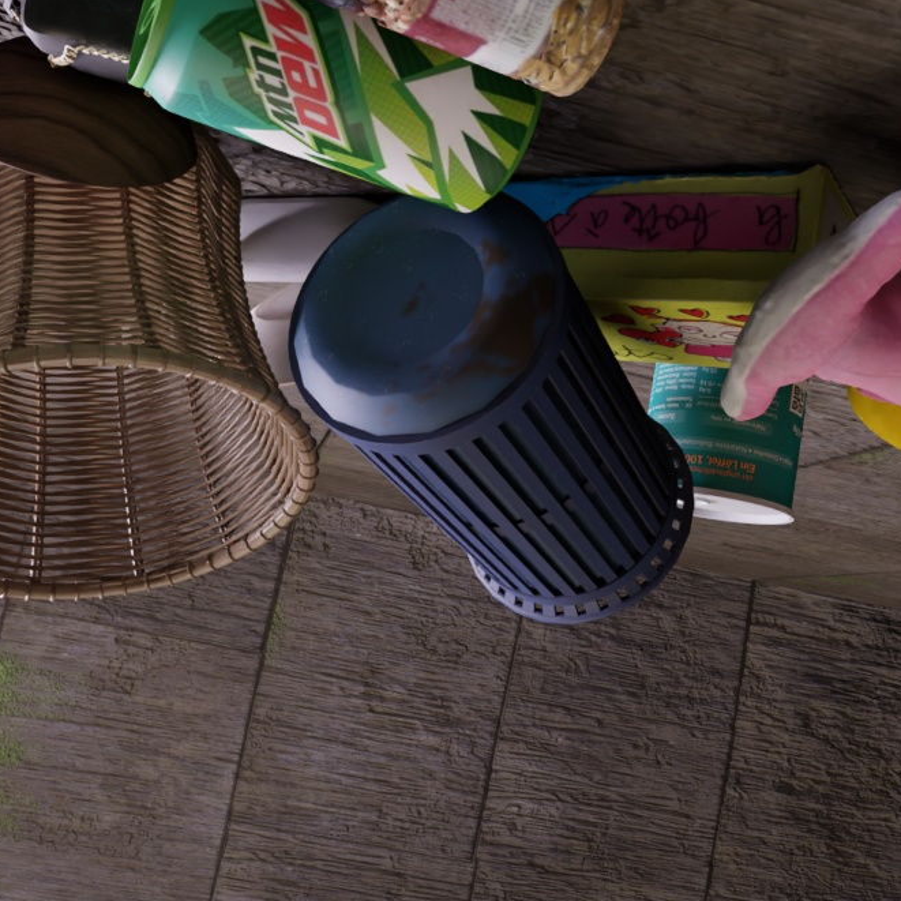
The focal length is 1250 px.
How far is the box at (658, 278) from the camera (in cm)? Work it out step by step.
Edge pixels: (505, 193), (835, 179)
Actual size: about 18.2 cm
Apparent size = sqrt((835 - 505)^2 + (193 - 179)^2) = 330 px
Distance = focal length * actual size / apparent size = 1250 * 18.2 / 330 = 68.9 cm
